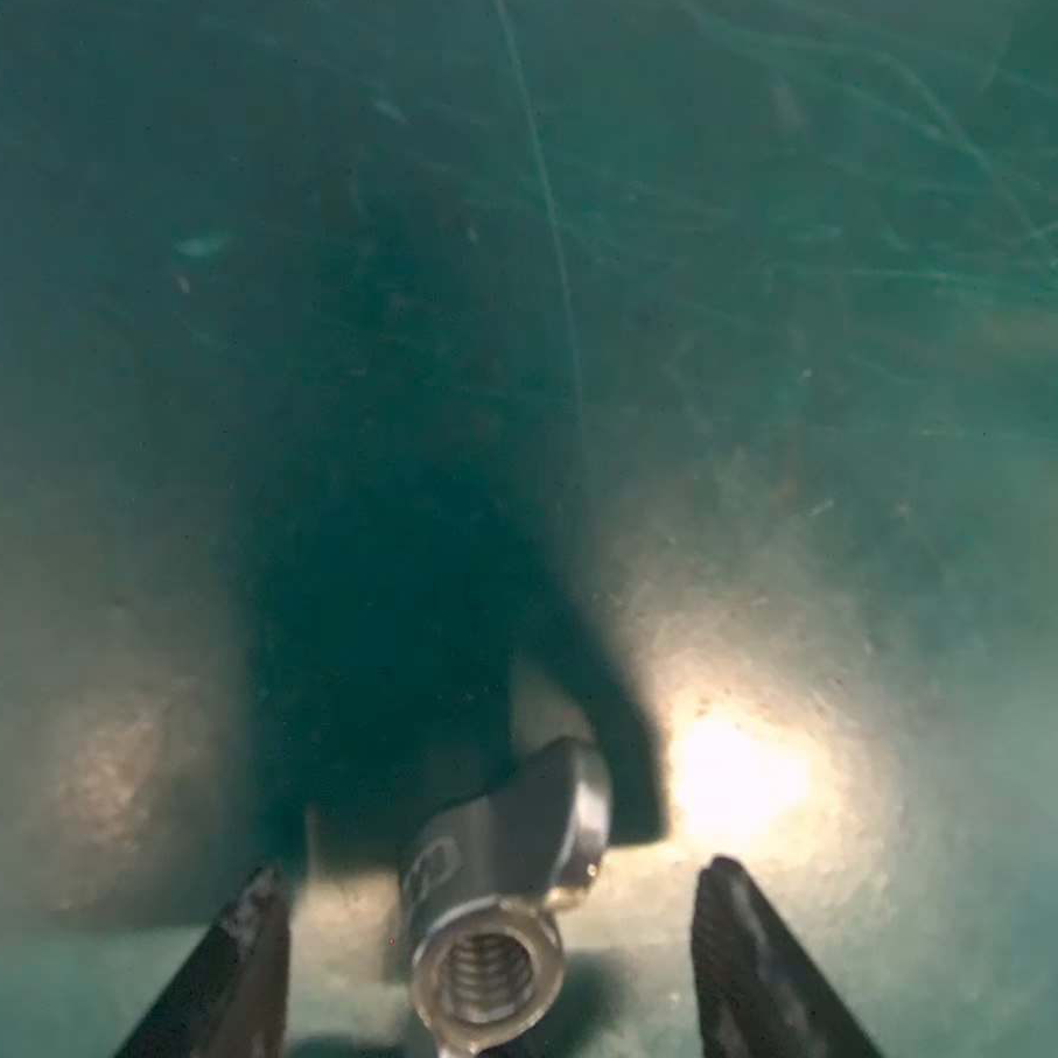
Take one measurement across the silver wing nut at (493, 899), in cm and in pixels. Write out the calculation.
True size ≈ 2.0 cm
Edges: (402, 869), (558, 922)
Size in pixels = √((558 - 402)² + (922 - 869)²) = 165 px
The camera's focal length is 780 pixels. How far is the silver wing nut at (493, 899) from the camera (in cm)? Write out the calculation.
Distance = focal length · true size / size in pixels = 780 · 2.0 / 165 = 9.5 cm
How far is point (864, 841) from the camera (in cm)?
10.6
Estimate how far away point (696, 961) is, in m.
0.089
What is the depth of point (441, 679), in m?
0.094
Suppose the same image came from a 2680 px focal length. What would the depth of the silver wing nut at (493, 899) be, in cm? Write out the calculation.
Distance = focal length · true size / size in pixels = 2680 · 2.0 / 165 = 32.5 cm
